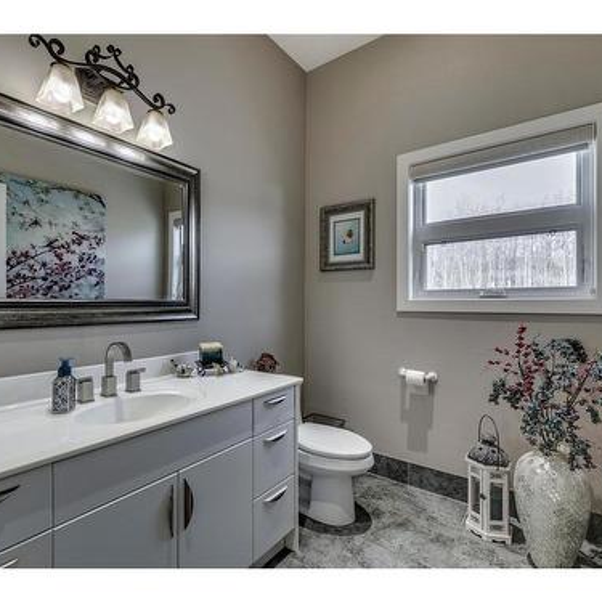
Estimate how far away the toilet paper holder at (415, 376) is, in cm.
210.2
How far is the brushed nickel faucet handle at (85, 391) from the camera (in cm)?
128.5
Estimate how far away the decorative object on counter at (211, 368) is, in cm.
180.3
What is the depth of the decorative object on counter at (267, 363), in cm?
213.4
